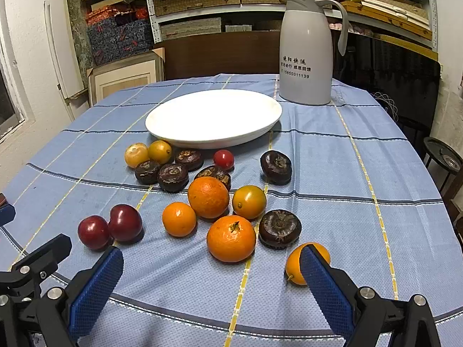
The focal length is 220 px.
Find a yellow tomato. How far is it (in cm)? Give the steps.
Pixel: (249, 199)
Edges: (234, 194), (265, 208)
Size in pixels = √((265 - 234)² + (208 - 194)²) = 34 px
Actual size ≈ 3.5 cm
Distance = focal length · actual size / size in pixels = 220 · 3.5 / 34 = 22.6 cm
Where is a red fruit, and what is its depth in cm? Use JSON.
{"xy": [93, 232], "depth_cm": 20.7}
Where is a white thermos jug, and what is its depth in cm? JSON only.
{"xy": [306, 45], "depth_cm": 37.5}
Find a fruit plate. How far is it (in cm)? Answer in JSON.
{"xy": [209, 119], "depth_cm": 42.2}
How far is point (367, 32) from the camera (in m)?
0.841
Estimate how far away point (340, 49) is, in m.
0.349
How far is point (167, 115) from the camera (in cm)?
43.8
